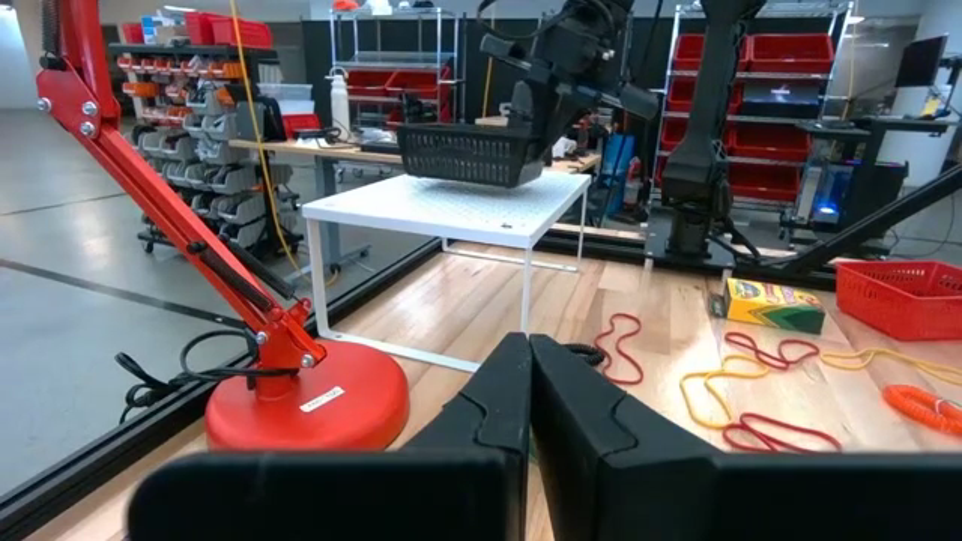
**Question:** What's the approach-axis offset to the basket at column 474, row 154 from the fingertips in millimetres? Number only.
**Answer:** 403

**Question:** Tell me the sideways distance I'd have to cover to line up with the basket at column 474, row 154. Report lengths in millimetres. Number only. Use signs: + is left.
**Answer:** 23

